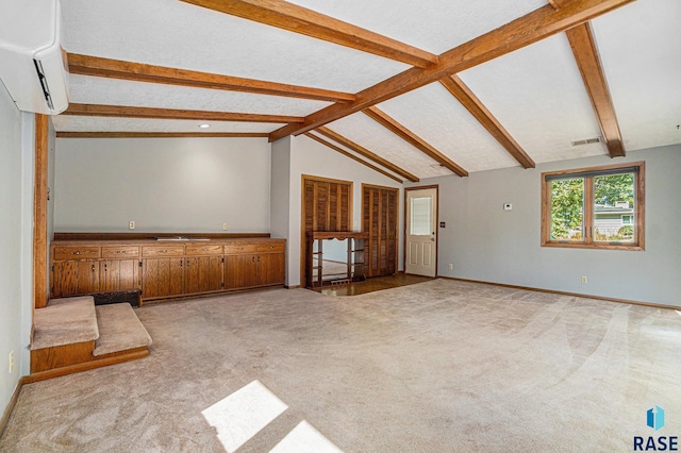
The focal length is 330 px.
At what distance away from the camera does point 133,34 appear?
2.52 m

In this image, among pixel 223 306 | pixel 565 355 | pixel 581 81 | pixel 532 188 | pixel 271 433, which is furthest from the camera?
pixel 532 188

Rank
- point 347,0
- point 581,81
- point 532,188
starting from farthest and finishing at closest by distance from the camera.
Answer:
point 532,188, point 581,81, point 347,0

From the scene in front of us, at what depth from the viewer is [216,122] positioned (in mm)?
4977

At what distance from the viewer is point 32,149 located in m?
2.46

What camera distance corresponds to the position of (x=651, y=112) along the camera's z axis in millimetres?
3967

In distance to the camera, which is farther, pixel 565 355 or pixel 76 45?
pixel 565 355

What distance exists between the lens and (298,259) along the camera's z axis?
6055 millimetres

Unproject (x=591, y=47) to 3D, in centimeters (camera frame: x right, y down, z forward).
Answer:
(229, -164, 300)

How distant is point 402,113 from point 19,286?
15.2ft

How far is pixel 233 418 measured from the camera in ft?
6.49

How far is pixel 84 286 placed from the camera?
164 inches

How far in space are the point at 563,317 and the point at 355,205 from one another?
13.5 feet

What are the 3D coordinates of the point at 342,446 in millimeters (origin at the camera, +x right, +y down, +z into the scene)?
(8, 1166, 1742)

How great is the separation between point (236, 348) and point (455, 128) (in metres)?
4.35

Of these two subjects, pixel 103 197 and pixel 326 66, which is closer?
pixel 326 66

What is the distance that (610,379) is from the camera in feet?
8.39

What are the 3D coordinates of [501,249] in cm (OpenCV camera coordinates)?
(314, 44, 638)

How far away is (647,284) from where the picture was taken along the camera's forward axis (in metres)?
4.86

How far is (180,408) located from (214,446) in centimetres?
49

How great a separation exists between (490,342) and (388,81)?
3090mm

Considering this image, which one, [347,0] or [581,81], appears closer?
[347,0]

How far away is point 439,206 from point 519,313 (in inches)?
133
